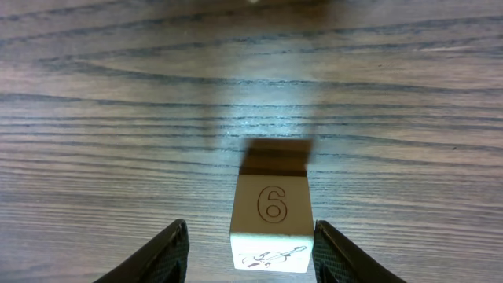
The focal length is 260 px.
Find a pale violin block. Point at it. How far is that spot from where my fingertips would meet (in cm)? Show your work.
Where the fingertips would meet: at (248, 234), depth ≈ 9.5 cm
Pale violin block: at (271, 223), depth ≈ 9.3 cm
Forward = object depth - fingertip depth = 9.3 - 9.5 = -0.2 cm
Right of the fingertips ≈ 0.8 cm
Down from the fingertips ≈ -0.4 cm
Straight-line distance = √(forward² + right² + down²) = √((-0.2)² + 0.8² + (-0.4)²) = 0.9 cm
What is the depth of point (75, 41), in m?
0.081
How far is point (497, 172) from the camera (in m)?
0.102
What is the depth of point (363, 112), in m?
0.089
